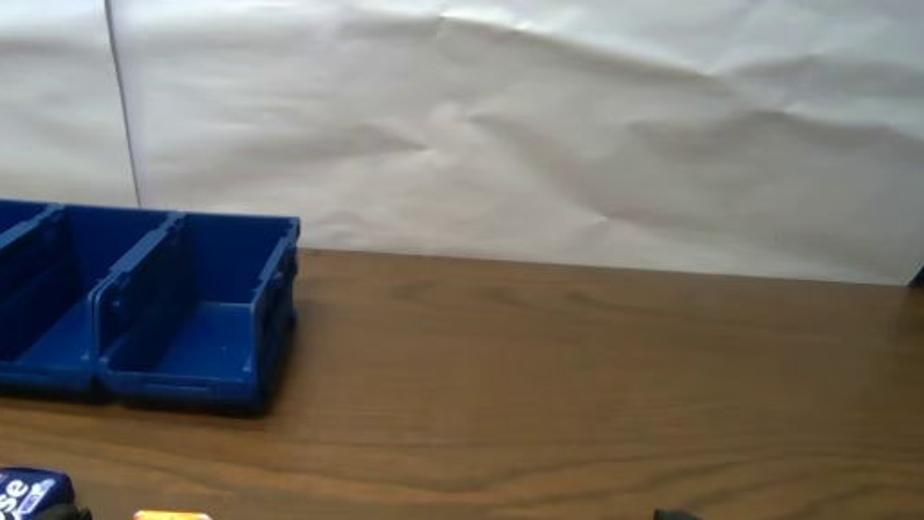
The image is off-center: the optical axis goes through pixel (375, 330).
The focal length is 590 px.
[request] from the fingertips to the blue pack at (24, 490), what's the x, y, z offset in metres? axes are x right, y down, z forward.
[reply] -0.172, 0.047, 0.187
